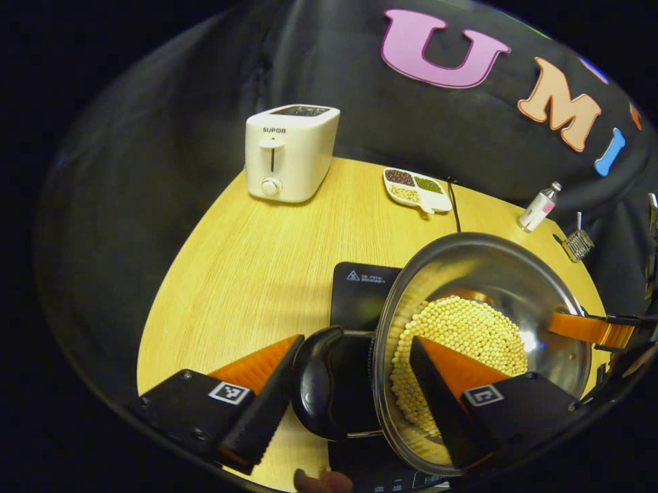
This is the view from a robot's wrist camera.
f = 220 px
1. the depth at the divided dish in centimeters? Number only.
44.2
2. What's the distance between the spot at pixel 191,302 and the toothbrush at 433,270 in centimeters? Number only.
no toothbrush in view
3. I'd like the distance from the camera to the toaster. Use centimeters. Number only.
28.8
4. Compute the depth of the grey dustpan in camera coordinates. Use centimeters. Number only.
can't see any grey dustpan
